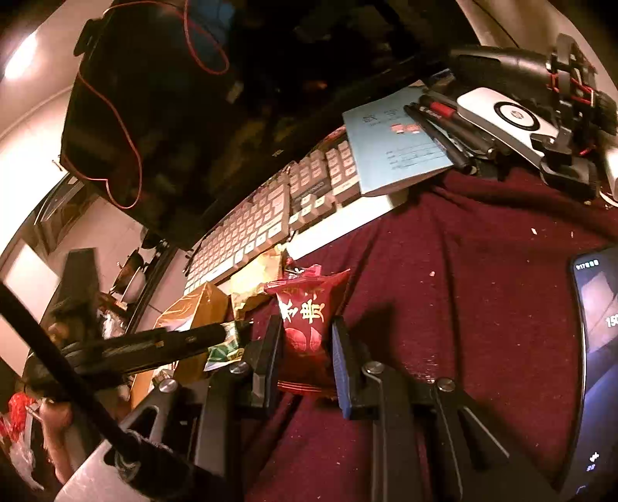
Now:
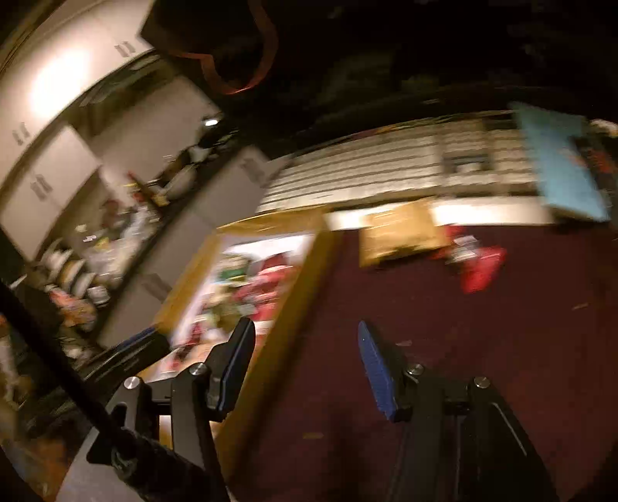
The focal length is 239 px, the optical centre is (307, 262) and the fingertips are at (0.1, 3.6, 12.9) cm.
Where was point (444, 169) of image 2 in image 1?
[289, 211]
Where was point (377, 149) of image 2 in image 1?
[248, 214]
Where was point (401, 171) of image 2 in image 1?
[262, 227]
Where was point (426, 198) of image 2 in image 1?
[280, 243]
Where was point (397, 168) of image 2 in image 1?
[260, 225]
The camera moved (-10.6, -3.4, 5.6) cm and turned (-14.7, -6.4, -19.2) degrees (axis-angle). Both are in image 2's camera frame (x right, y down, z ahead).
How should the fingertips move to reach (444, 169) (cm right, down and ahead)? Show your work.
In image 1: (289, 211)
Lens distortion: too large to triangulate
Estimated depth ≈ 21.4 cm
Right of the camera ≈ 15.0 cm
Down from the camera ≈ -10.1 cm
Offset = (right, down, depth) − fingertips = (15.0, -10.1, 21.4) − (0.1, 3.6, 12.9) = (14.9, -13.7, 8.5) cm
Between the fingers? no
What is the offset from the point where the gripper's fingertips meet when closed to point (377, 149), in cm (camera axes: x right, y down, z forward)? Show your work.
In image 1: (248, 214)
Lens distortion: too large to triangulate
Estimated depth ≈ 29.0 cm
Right of the camera ≈ 9.6 cm
Down from the camera ≈ -15.4 cm
Offset = (right, down, depth) − fingertips = (9.6, -15.4, 29.0) − (0.1, 3.6, 12.9) = (9.5, -19.0, 16.1) cm
Between the fingers? no
